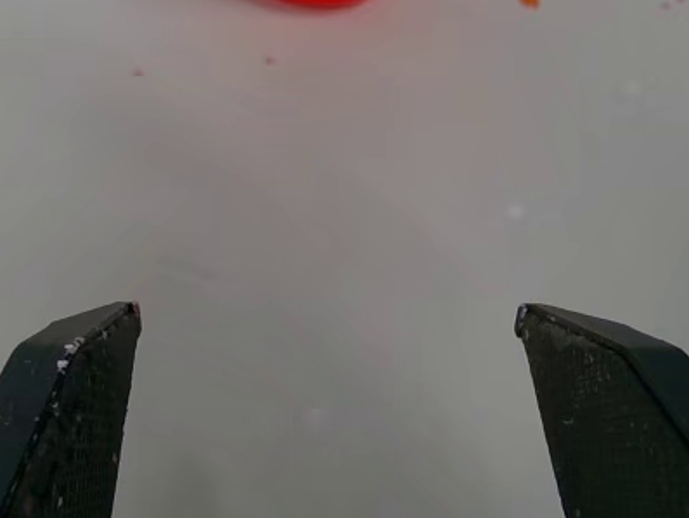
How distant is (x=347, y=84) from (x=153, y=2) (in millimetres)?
63

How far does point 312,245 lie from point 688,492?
117 mm

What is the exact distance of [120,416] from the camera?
0.087m

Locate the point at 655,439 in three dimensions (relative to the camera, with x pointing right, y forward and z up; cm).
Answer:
(3.1, 7.2, -1.8)

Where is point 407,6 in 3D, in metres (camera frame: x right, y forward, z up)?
(0.021, 0.243, 0.088)

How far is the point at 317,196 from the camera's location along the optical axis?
18.4 centimetres

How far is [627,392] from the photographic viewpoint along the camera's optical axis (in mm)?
77

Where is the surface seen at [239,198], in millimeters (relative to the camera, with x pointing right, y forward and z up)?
(-27, 174, 15)

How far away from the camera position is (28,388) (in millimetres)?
66

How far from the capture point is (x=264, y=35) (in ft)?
0.686

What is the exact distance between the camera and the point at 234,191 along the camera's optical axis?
0.175 metres

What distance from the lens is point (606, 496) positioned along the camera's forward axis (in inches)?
3.18

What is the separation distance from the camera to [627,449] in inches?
3.02

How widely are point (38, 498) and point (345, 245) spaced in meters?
0.124

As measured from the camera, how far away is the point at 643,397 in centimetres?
7.4
